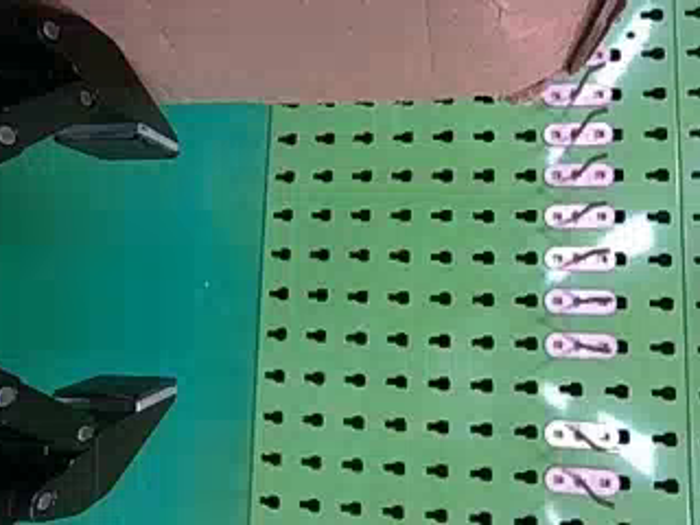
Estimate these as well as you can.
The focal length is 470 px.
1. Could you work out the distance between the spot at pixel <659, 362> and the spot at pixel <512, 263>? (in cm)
20.2 cm
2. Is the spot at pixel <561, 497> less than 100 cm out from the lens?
yep
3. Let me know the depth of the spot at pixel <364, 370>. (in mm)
589 mm
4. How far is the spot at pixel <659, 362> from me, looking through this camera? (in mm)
523 mm
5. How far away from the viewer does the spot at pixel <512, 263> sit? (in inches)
22.4 in
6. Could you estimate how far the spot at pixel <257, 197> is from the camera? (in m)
0.625 m
